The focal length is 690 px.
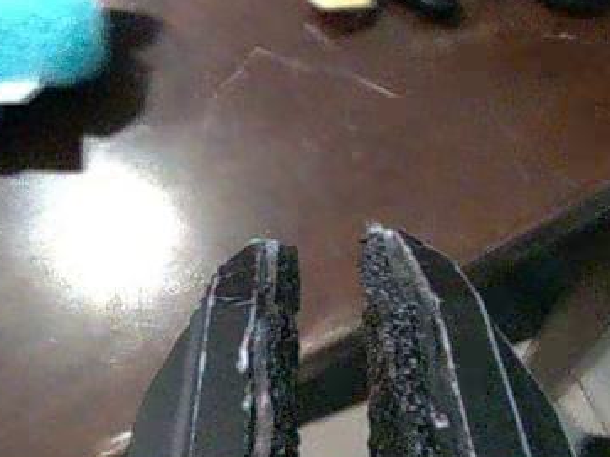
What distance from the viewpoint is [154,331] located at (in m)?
0.175

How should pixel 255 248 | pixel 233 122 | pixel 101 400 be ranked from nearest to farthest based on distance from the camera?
pixel 255 248 < pixel 101 400 < pixel 233 122

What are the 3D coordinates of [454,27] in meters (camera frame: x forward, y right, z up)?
(0.201, 0.043, 0.059)

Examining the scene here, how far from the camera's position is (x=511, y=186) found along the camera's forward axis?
0.580 ft

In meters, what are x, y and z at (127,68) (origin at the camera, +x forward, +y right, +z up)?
(0.214, -0.057, 0.051)

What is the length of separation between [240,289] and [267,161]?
0.352 ft

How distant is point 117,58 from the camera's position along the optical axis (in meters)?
0.216

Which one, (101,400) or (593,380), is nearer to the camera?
(101,400)

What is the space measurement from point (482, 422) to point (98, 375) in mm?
124

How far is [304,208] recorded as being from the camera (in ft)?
0.608

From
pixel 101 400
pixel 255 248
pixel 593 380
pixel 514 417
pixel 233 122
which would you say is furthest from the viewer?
pixel 593 380

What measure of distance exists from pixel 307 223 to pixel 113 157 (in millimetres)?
62

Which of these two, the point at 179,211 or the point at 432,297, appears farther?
the point at 179,211

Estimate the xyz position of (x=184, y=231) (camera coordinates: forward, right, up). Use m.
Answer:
(0.186, -0.033, -0.001)

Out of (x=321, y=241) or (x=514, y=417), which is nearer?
(x=514, y=417)

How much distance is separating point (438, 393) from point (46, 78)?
0.157 meters

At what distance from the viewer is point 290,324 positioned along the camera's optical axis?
0.093m

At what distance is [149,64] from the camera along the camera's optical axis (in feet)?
0.701

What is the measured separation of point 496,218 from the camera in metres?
0.174

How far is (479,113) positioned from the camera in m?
0.187

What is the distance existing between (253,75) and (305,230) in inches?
2.20

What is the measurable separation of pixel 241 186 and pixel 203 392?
0.397 feet

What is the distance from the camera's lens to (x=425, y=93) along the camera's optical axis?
19.3 cm
